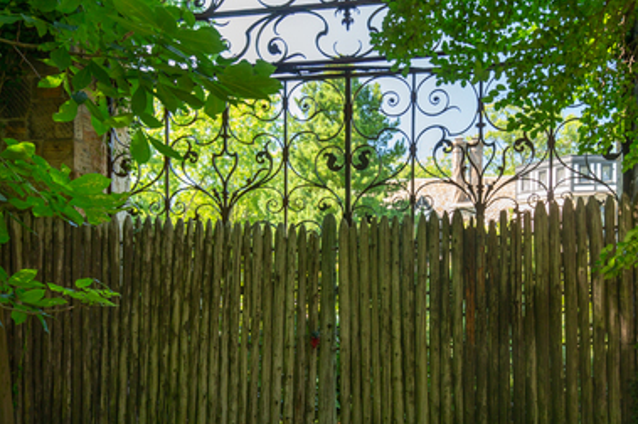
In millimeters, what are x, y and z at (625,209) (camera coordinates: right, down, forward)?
(1548, -12, 2916)

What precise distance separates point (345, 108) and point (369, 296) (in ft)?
4.15

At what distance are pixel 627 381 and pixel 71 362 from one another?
3164mm

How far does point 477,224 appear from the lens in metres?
3.16

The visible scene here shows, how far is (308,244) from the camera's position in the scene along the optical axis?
11.4 feet

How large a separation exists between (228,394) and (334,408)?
0.63 m

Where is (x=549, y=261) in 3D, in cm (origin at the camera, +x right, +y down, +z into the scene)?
(120, 26, 305)

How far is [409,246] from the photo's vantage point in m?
3.27

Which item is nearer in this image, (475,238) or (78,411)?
(475,238)

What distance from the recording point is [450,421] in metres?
3.18

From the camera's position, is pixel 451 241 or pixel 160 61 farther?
pixel 451 241

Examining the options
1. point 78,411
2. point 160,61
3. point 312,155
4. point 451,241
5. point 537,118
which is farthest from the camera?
point 312,155

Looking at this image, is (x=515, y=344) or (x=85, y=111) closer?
(x=515, y=344)

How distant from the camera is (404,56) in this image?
274cm

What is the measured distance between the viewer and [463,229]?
3185 millimetres

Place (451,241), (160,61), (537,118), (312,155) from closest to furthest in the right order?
(160,61)
(537,118)
(451,241)
(312,155)

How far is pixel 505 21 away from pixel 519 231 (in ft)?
3.55

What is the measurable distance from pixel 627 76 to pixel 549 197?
804 mm

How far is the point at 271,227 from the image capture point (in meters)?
3.59

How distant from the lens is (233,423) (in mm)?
3569

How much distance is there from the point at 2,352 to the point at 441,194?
1110 cm

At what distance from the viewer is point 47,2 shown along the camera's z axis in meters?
1.50

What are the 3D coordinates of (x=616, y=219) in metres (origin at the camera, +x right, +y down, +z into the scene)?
(1.54, 0.04, 2.99)
